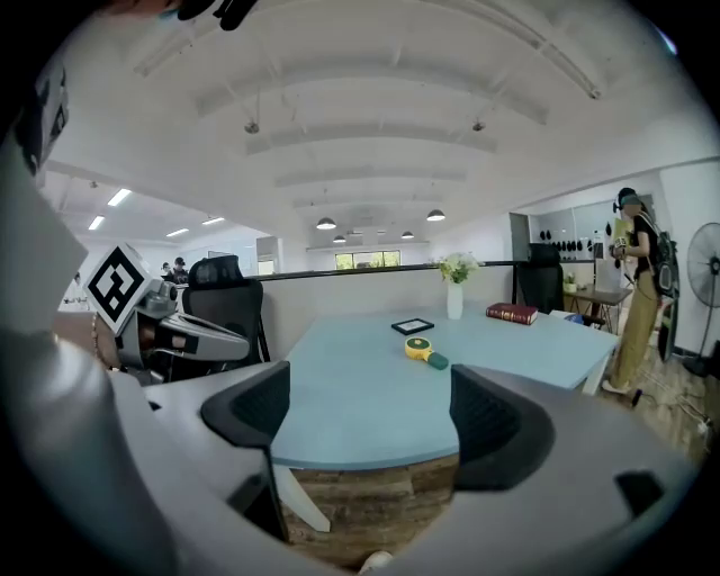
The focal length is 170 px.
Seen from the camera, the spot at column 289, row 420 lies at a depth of 25 cm.
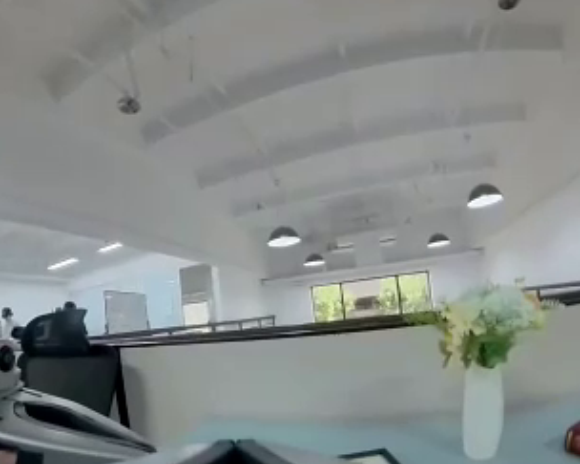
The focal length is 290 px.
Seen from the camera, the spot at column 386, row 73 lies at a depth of 336 cm.
